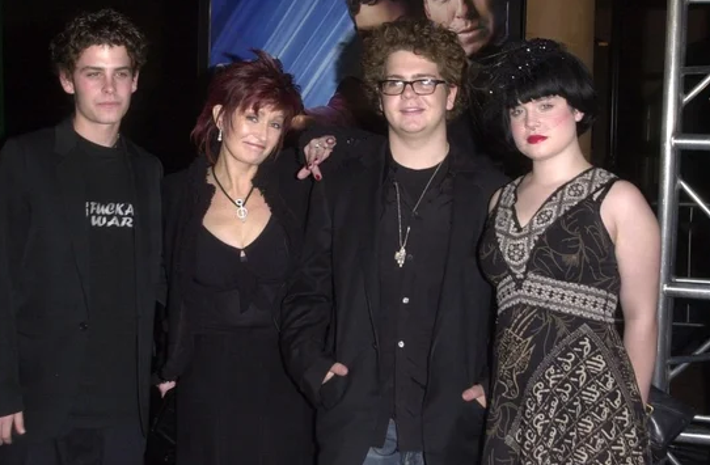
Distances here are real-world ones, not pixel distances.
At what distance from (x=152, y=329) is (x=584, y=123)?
145 centimetres

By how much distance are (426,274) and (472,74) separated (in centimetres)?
61

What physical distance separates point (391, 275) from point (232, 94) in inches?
31.9

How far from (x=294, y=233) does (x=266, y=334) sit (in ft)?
1.08

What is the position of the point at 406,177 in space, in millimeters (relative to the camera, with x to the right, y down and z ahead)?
(144, -153, 2522)

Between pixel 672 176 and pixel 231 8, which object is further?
pixel 231 8

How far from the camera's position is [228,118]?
2814 mm

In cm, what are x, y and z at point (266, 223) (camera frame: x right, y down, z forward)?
(-28, -3, 285)

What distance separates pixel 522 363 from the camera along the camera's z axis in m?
2.24

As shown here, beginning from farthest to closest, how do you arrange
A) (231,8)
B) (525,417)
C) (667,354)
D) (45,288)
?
(231,8)
(667,354)
(45,288)
(525,417)

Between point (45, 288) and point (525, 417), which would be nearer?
point (525, 417)

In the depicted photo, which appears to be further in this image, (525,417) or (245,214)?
(245,214)

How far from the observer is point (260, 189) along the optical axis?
2.90 m

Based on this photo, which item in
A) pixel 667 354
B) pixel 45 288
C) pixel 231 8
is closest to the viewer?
pixel 45 288

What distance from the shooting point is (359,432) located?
241 centimetres

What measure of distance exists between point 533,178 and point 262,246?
2.90ft

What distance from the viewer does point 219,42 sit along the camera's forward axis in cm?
507

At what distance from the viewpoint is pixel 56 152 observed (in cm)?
273

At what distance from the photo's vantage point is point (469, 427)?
2455 mm

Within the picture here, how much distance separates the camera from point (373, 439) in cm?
242

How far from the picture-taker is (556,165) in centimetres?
230

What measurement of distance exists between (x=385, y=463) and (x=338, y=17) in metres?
3.08

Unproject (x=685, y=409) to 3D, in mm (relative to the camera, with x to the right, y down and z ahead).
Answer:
(889, 476, 2447)
